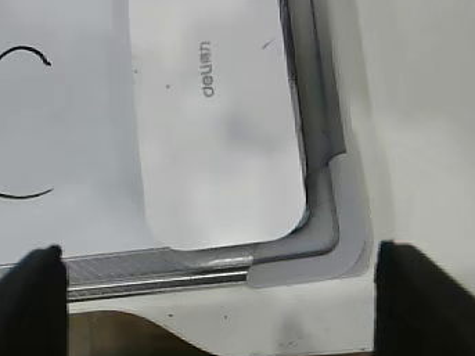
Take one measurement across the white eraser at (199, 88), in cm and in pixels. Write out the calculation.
Actual span: about 5.9 cm
Endpoints: (136, 95), (289, 79)
Span in the image = sqrt((289 - 136)^2 + (95 - 79)^2) = 154 px
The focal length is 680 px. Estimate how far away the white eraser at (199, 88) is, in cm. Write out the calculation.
Depth = focal length * actual span / span in the image = 680 * 5.9 / 154 = 26.1 cm
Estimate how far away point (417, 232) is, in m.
0.270
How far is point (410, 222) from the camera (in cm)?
27.1
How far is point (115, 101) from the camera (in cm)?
29.6
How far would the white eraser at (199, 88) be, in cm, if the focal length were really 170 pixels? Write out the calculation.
Depth = focal length * actual span / span in the image = 170 * 5.9 / 154 = 6.5 cm
